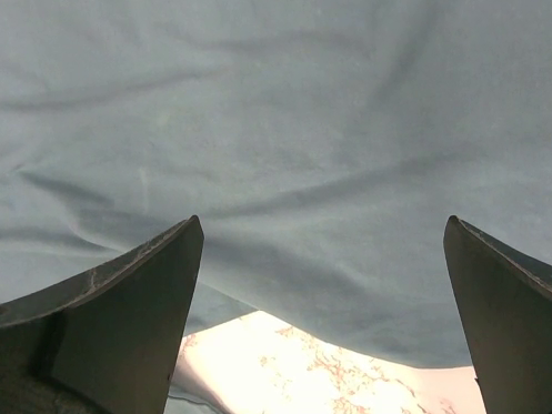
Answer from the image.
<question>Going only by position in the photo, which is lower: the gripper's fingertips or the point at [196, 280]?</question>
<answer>The point at [196, 280].</answer>
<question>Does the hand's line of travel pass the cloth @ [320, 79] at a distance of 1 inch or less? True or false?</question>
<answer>False.</answer>
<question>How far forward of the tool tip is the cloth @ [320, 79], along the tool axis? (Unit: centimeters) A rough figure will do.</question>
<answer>14</answer>
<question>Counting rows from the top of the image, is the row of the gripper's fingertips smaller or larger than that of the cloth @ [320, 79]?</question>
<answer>Larger.</answer>
